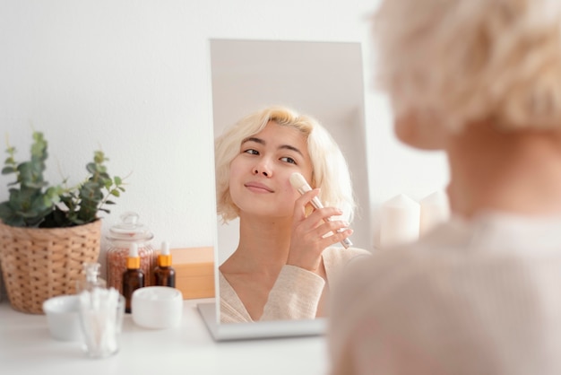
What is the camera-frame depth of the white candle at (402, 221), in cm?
146.4
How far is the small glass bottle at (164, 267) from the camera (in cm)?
129.6
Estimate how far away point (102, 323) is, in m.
1.052
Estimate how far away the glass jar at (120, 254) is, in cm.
130.3
